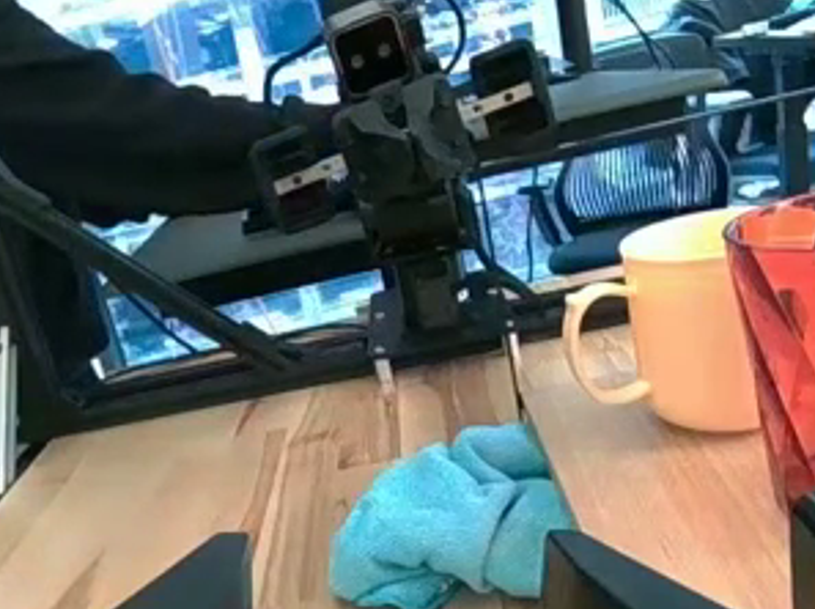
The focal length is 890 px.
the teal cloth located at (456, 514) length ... 112 mm
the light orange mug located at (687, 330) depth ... 415 mm
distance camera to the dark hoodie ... 794 mm
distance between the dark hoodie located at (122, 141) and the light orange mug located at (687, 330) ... 558 mm
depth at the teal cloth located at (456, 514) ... 424 mm
